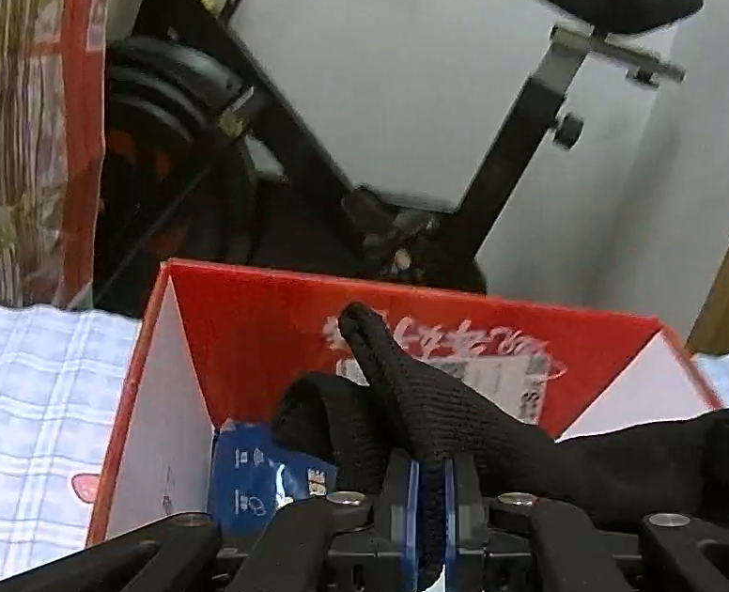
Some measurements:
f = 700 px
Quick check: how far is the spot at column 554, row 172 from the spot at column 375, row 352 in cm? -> ~122.6 centimetres
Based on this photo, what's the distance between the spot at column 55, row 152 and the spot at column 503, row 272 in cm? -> ~90.0 centimetres
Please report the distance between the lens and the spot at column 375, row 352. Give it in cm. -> ~16.3 centimetres
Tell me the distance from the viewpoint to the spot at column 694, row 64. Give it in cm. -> ~104.2 centimetres
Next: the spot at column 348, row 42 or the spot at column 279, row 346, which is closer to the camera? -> the spot at column 279, row 346
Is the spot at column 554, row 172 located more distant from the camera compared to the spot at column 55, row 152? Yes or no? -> yes
